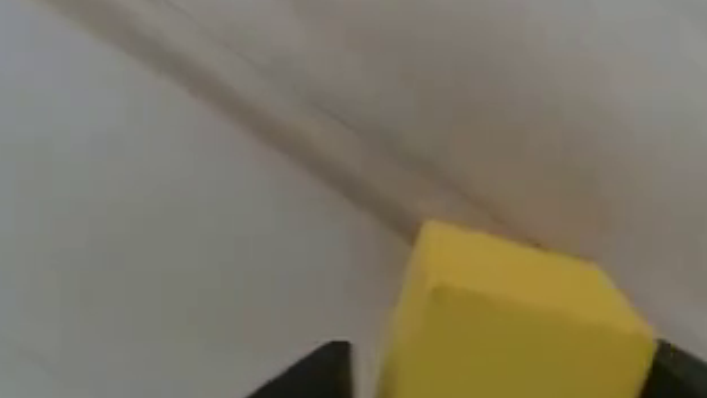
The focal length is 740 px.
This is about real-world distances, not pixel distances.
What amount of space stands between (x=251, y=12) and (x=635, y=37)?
5.8 cm

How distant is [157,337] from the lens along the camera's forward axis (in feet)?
0.407

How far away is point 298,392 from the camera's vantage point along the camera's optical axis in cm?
8.5

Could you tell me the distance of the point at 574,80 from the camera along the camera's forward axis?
112mm

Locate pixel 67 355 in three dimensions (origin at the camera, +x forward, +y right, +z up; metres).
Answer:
(0.125, -0.047, -0.026)

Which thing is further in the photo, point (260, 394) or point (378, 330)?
point (378, 330)

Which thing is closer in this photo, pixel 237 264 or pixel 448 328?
pixel 448 328

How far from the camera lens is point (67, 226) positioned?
12.1cm

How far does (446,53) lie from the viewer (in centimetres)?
11.2

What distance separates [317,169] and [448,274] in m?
0.034

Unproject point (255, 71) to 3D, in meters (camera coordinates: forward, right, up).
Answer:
(0.114, -0.014, 0.019)

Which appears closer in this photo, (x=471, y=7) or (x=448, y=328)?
(x=448, y=328)

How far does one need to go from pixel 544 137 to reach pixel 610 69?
0.014m

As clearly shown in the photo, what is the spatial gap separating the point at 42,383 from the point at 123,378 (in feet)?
0.045

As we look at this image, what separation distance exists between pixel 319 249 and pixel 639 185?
0.052 meters

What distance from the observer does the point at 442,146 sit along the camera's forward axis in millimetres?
115

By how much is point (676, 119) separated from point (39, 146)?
0.099 meters

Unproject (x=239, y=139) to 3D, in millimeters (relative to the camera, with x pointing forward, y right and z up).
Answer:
(117, -17, 9)

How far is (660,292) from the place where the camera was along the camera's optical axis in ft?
0.387

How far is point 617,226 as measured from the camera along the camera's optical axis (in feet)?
0.381

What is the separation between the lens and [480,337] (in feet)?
0.285
